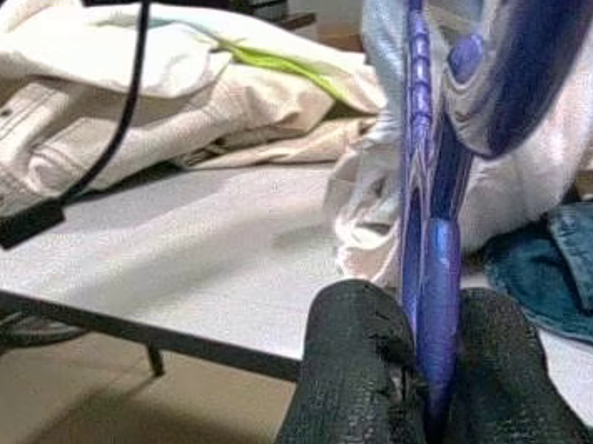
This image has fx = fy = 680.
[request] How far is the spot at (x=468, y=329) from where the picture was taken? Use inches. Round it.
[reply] 3
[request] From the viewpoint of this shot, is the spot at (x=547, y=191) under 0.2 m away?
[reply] no
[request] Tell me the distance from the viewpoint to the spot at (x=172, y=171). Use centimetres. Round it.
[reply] 69
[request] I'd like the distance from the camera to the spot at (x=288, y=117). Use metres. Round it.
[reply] 0.70
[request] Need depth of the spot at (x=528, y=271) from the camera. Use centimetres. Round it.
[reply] 36
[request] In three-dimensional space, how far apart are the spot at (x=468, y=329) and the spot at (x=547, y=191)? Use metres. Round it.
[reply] 0.31
